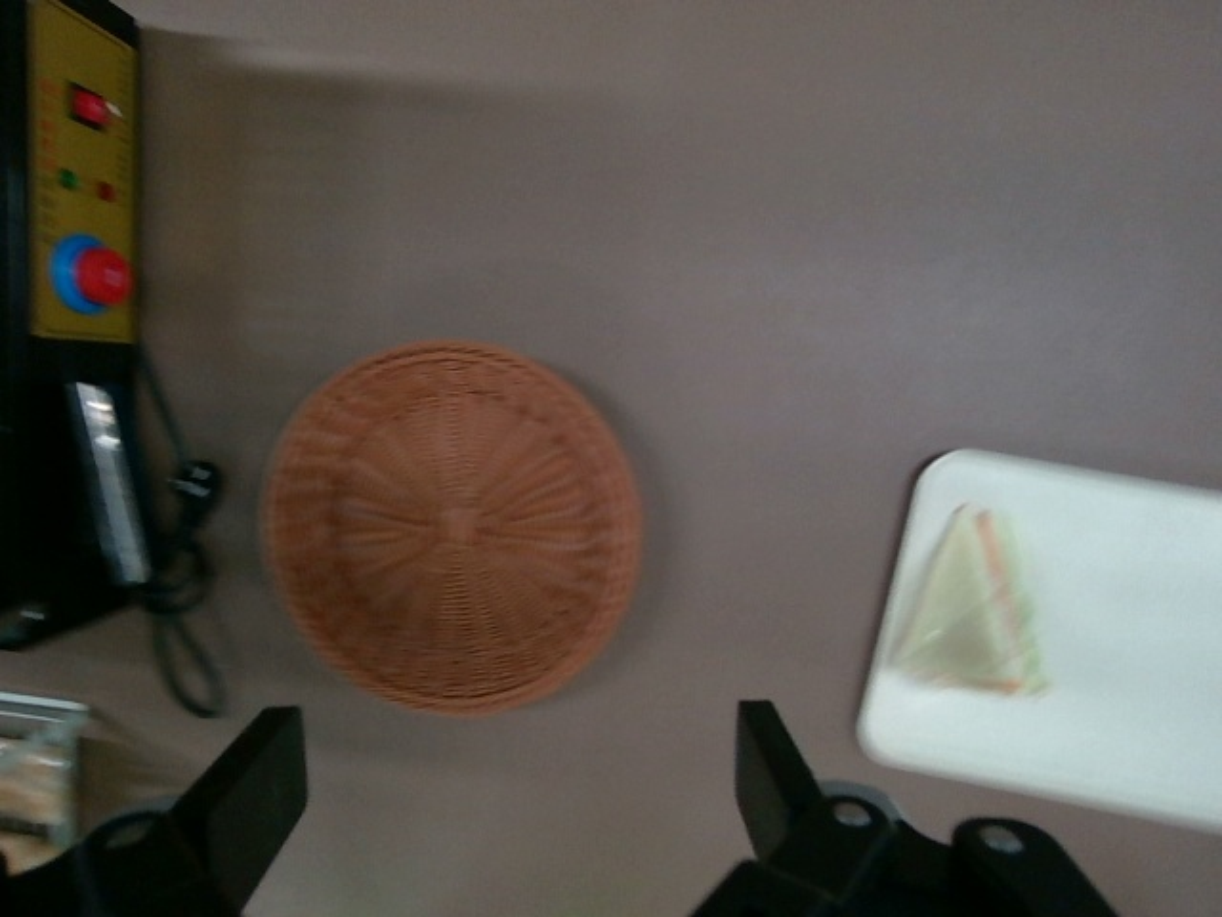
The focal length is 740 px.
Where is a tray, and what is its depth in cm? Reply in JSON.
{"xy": [1127, 744], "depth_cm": 60.2}
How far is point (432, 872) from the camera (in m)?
0.668
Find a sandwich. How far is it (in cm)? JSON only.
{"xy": [972, 612], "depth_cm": 59.8}
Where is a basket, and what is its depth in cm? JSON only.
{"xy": [451, 522], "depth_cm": 61.2}
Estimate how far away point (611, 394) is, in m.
0.603
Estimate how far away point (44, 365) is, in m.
0.525
